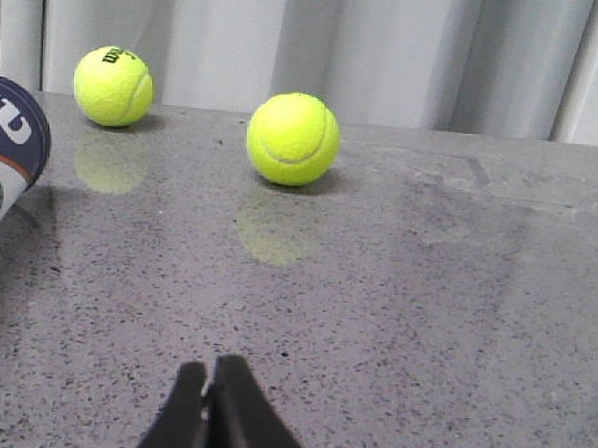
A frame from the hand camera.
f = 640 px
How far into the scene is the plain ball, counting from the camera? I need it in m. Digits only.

0.435

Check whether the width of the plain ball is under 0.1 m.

Yes

